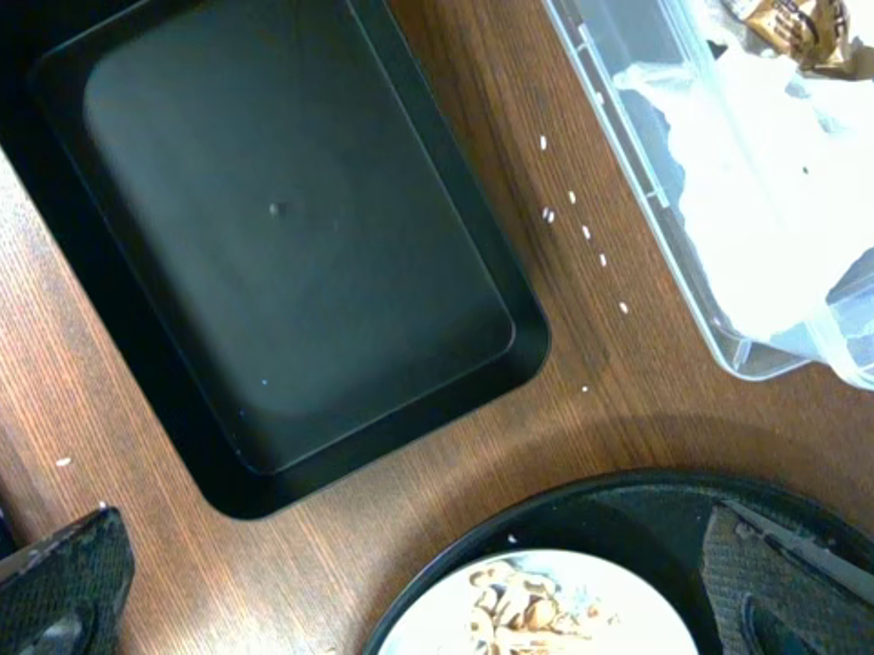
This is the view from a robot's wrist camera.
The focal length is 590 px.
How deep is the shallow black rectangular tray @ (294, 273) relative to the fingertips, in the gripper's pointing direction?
0.226 meters forward.
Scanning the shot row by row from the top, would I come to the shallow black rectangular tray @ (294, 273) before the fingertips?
Yes.
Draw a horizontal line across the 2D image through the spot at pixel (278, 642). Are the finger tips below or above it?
Above.
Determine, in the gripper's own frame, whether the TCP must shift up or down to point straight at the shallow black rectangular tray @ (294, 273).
Down.
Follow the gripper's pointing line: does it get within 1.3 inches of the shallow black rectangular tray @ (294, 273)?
no
